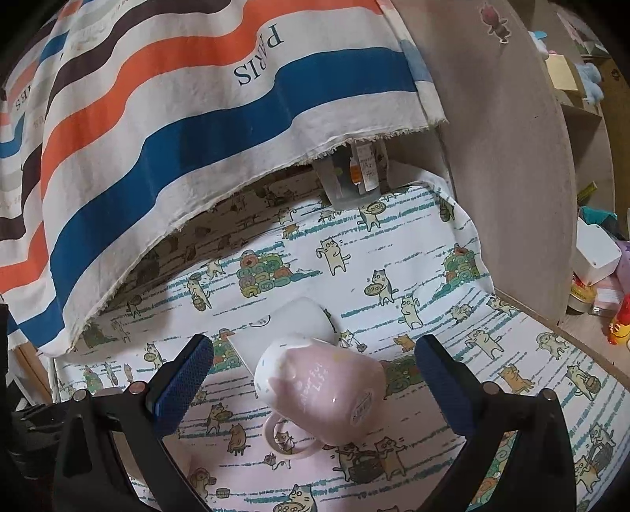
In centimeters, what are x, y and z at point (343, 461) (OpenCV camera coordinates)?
(2.4, 16.4, 15.3)

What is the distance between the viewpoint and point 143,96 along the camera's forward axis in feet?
0.57

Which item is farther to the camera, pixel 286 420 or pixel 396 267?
pixel 396 267

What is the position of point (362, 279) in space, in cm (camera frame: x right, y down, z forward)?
(6.5, 1.9, 32.7)

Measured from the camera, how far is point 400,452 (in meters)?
0.15

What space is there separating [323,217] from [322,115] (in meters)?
0.14

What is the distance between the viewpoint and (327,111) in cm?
21.5

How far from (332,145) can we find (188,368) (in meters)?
0.23

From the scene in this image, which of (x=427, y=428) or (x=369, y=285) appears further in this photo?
(x=369, y=285)

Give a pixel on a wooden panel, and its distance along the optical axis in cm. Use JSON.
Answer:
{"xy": [508, 158], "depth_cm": 17.6}

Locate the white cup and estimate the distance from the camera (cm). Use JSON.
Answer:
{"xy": [295, 327], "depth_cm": 26.1}

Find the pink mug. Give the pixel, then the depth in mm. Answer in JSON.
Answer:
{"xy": [319, 390], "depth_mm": 153}

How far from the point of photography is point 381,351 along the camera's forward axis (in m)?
0.29

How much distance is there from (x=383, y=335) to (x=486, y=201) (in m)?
0.23

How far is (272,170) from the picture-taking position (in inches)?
12.23

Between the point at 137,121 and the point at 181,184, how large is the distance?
0.364 ft

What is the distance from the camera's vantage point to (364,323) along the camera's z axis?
328 millimetres

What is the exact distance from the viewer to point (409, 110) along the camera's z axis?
0.755 feet

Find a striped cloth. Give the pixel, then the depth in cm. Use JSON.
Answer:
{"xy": [177, 118], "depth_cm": 19.7}

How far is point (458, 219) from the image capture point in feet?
1.01

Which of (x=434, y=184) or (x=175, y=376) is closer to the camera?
(x=175, y=376)
